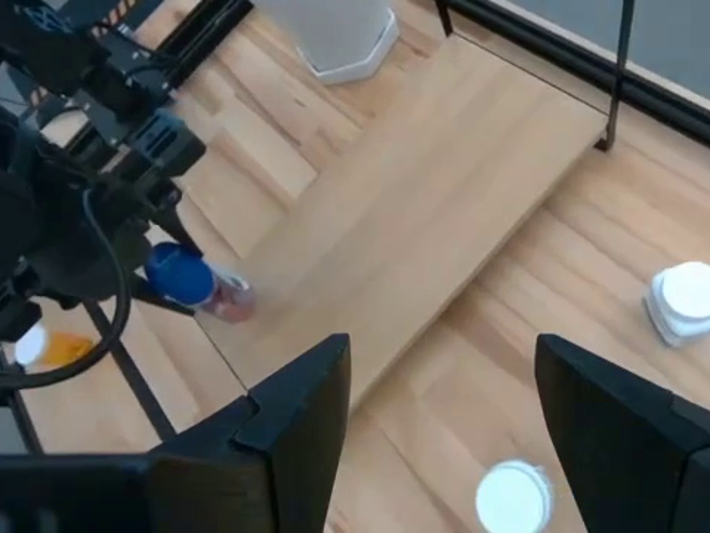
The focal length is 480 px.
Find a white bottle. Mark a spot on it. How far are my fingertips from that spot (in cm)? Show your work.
Where the fingertips would meet: at (449, 353), depth ≈ 10.9 cm
White bottle: at (688, 296), depth ≈ 32.2 cm
Forward = object depth - fingertip depth = 32.2 - 10.9 = 21.3 cm
Right of the fingertips ≈ 18.2 cm
Down from the fingertips ≈ -0.1 cm
Distance = √(forward² + right² + down²) = √(21.3² + 18.2² + (-0.1)²) = 28.0 cm
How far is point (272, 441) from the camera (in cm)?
6.1
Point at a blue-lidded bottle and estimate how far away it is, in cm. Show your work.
Pixel: (185, 279)
Edges: (189, 305), (210, 265)
Size in the image = √((210 - 189)² + (305 - 265)²) = 45 px
True size ≈ 3.7 cm
Distance = focal length · true size / size in the image = 480 · 3.7 / 45 = 39.5 cm
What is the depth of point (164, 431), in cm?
51.8
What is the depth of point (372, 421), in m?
0.45
